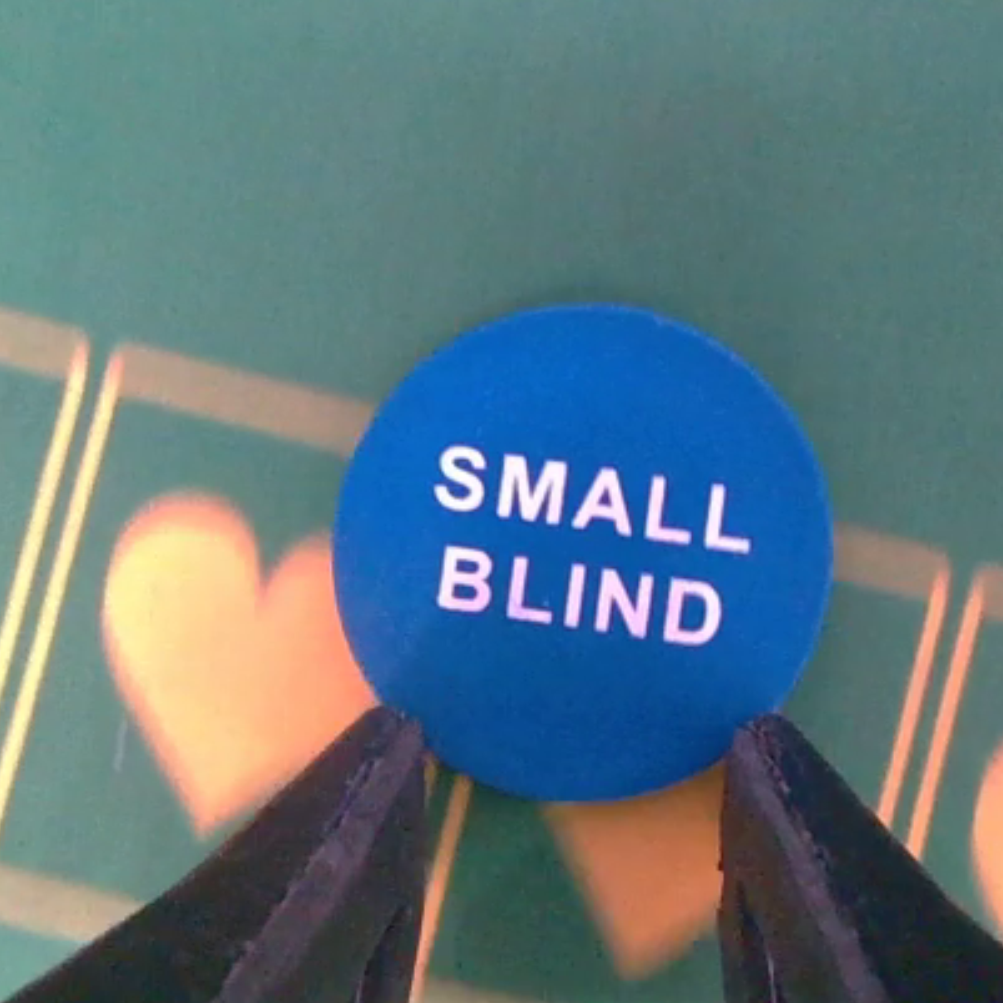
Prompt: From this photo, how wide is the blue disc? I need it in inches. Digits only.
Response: 1.8

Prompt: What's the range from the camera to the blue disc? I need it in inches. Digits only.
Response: 3.5

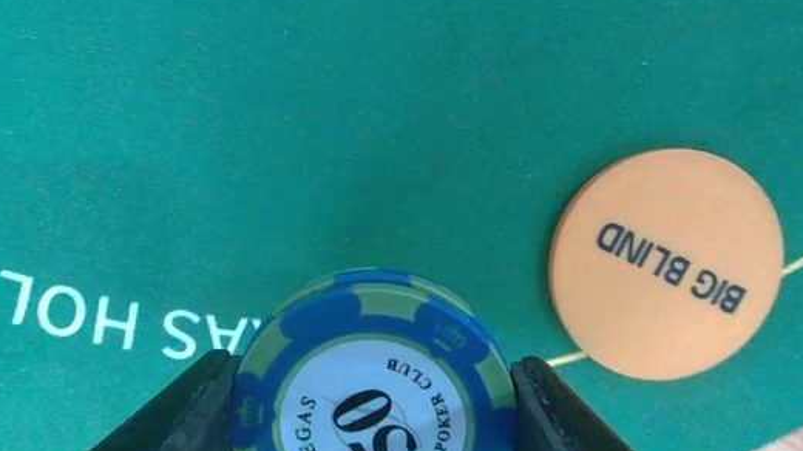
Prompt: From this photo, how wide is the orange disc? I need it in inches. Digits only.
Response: 1.9

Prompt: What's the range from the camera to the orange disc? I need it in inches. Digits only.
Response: 4.8

